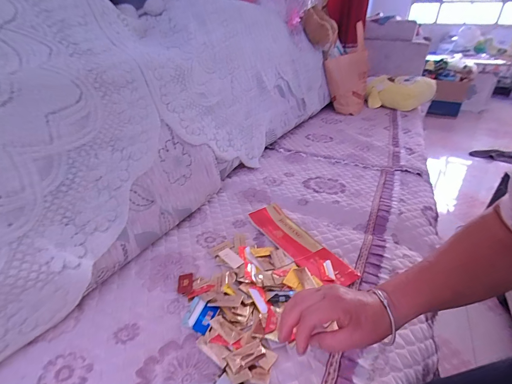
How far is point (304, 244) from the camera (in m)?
0.61
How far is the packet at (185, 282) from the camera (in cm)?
50.9
